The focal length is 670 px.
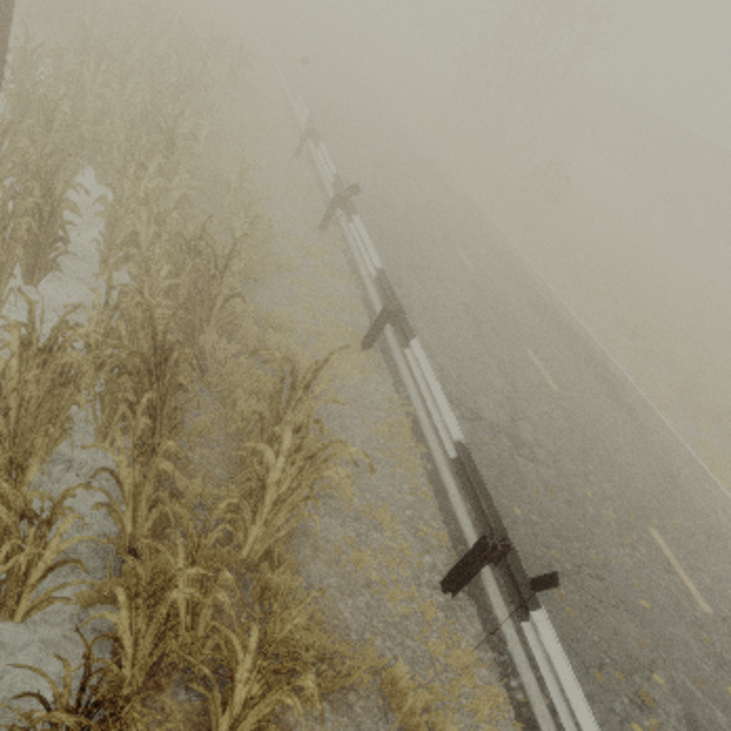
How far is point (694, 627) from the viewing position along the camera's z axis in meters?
8.99

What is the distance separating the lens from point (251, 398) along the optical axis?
7841mm

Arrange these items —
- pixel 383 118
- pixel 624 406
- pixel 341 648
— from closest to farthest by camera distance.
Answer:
1. pixel 341 648
2. pixel 624 406
3. pixel 383 118

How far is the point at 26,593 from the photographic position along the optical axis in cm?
458

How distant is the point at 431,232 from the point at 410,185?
4.02 meters

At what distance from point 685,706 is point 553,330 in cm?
1047

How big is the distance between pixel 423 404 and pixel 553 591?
3.48 meters

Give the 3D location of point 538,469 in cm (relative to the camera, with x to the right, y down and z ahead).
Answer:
(253, 162, 1055)

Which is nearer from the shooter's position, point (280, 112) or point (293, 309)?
point (293, 309)

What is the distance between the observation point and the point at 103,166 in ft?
38.8

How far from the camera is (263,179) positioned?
16648 mm

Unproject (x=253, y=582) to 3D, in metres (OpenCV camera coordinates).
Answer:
(-1.07, 2.07, 6.11)

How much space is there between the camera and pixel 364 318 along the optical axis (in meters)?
12.6

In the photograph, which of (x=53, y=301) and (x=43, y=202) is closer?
(x=43, y=202)

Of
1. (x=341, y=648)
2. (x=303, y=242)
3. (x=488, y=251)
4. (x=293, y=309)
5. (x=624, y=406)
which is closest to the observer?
(x=341, y=648)

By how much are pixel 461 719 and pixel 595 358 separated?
40.1ft

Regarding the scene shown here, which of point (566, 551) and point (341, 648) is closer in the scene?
point (341, 648)

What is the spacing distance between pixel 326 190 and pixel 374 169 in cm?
453

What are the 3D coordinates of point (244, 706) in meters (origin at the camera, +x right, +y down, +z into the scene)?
(-0.81, 2.32, 4.25)

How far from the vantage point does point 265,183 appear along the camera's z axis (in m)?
16.5

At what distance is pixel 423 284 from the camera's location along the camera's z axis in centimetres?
1516

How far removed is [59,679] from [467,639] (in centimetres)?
413
